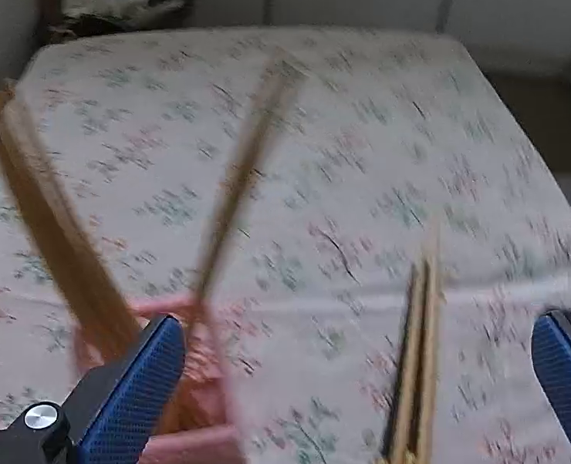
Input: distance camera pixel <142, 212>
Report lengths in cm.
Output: Depth: 39.4 cm.
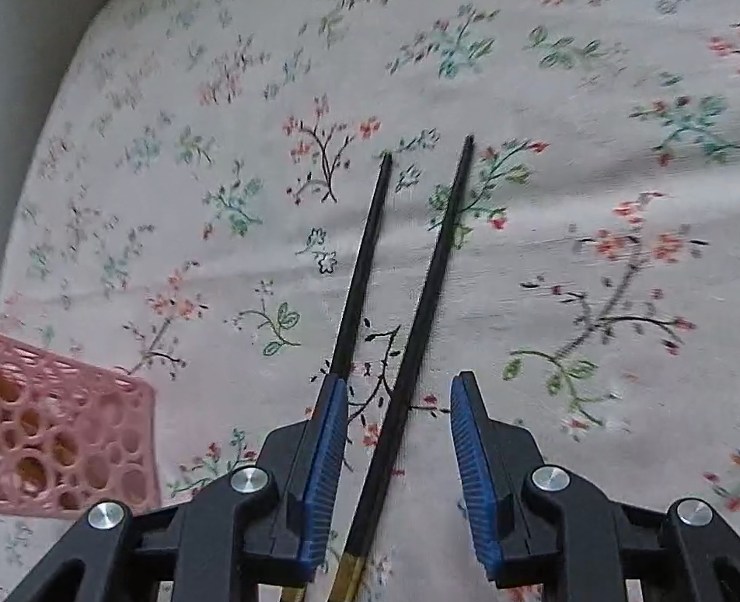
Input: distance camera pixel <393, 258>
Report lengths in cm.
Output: Depth: 17.6 cm.
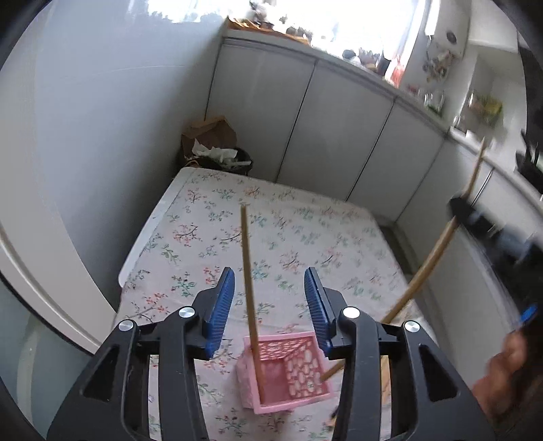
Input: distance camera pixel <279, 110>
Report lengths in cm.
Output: Depth: 80.2 cm.
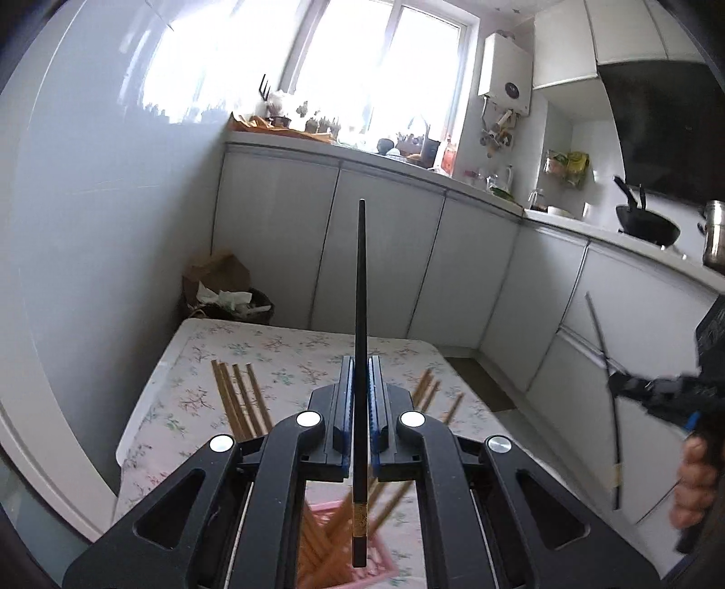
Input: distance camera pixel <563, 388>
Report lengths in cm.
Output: Depth: 74.8 cm.
